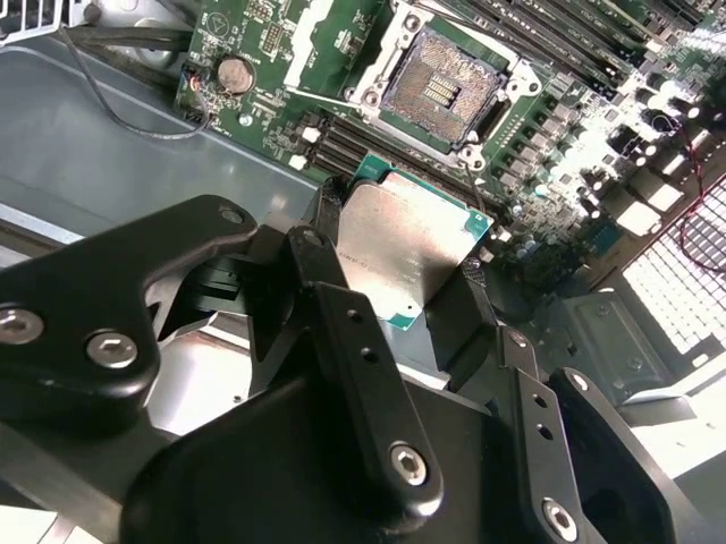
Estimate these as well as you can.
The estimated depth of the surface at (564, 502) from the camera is 2.8 inches.
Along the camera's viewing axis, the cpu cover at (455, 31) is 9.8 inches out.
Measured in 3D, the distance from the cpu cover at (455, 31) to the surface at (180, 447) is 10.2 inches.
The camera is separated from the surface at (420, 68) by 10.3 inches.
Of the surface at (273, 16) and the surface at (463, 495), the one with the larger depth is the surface at (273, 16).
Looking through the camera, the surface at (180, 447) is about 2.4 inches away.
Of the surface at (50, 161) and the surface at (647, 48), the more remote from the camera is the surface at (647, 48).
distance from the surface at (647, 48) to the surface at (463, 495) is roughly 10.8 inches
